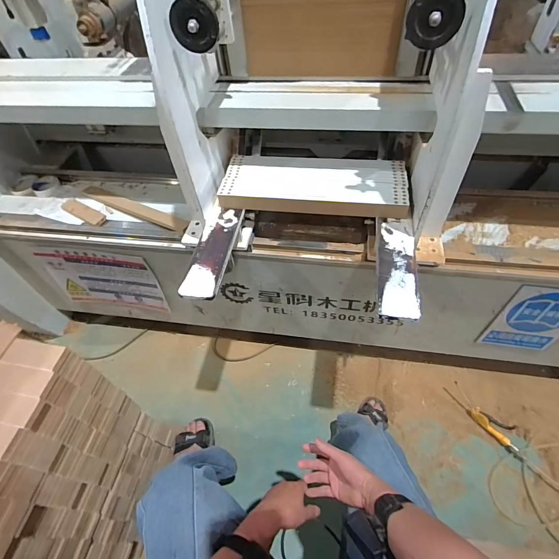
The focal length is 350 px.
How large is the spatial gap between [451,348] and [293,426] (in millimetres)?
570

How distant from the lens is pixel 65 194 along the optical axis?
3.508 feet

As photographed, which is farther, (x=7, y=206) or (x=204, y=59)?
(x=7, y=206)

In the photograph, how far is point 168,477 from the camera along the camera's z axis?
1.808 feet

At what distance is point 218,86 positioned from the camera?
0.786 meters

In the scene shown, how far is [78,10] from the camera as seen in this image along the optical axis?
107.9 cm

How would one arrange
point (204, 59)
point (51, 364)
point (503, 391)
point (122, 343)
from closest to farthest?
point (51, 364) < point (204, 59) < point (503, 391) < point (122, 343)

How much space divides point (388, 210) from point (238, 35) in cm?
48.7

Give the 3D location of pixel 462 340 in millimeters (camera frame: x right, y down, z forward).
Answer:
(563, 189, 1070)

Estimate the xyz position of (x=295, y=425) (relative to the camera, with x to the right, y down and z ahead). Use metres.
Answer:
(0.051, 0.477, 1.132)

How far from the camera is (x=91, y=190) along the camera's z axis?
1077 mm

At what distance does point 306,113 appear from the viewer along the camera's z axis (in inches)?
29.22

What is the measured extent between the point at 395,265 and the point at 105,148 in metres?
1.107

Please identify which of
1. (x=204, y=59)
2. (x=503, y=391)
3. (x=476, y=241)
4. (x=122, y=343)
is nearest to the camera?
(x=204, y=59)

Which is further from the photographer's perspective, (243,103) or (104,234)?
(104,234)

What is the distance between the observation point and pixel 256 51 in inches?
29.67

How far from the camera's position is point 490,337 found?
1029 mm

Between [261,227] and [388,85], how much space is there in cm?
43.9

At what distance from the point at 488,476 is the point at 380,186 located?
903 millimetres

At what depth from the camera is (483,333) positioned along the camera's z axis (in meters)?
1.019

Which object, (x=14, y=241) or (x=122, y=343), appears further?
(x=122, y=343)

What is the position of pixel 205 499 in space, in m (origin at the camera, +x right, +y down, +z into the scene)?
(-0.112, 0.333, 0.526)

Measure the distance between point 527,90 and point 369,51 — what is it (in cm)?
32.6
